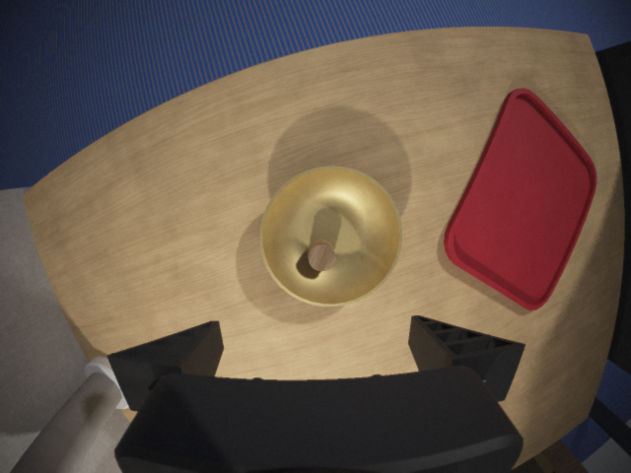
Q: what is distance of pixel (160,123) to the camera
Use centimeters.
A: The camera is 27 cm from pixel (160,123).
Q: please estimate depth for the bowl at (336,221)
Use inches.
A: Roughly 12 in from the viewpoint.
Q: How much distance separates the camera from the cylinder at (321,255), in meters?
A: It's about 0.28 m away.
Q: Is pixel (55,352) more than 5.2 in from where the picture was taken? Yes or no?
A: yes
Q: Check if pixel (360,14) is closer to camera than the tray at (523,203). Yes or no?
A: no
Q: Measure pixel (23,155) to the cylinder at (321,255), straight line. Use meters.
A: It comes to 1.89 m.
